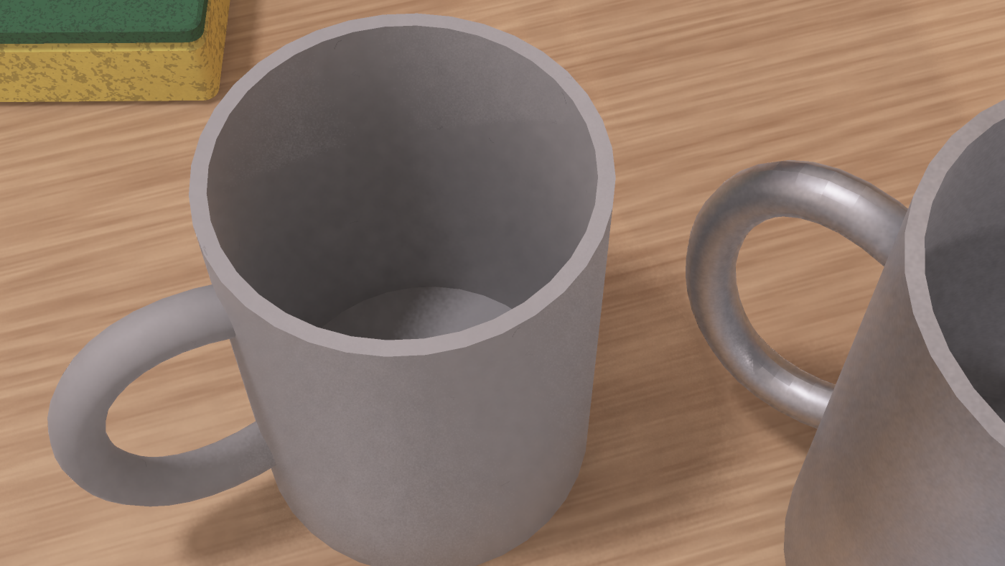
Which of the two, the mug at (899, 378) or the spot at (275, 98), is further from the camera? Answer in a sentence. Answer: That would be the spot at (275, 98).
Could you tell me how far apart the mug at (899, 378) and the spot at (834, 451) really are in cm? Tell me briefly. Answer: 4.3cm
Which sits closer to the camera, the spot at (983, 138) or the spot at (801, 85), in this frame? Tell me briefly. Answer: The spot at (983, 138).
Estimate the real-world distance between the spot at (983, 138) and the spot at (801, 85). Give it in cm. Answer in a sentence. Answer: I get 14.8cm.
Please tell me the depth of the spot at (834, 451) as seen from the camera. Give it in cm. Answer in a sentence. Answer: The spot at (834, 451) sits about 26.0cm away.
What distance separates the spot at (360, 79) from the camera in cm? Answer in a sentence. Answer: I'd estimate 27.3cm.
